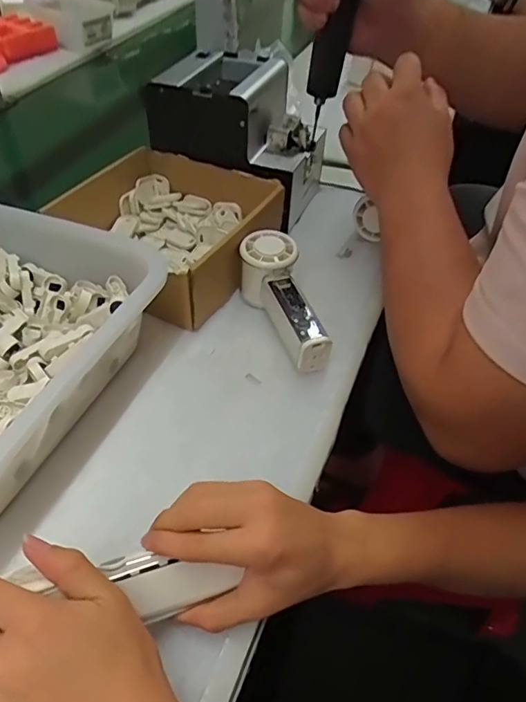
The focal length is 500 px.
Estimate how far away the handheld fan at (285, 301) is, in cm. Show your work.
Edges: (255, 231), (308, 373)
True size ~ 14.6 cm
Size in the image = sqrt((308 - 255)**2 + (373 - 231)**2) = 152 px
Depth = focal length * true size / size in the image = 500 * 14.6 / 152 = 48.0 cm
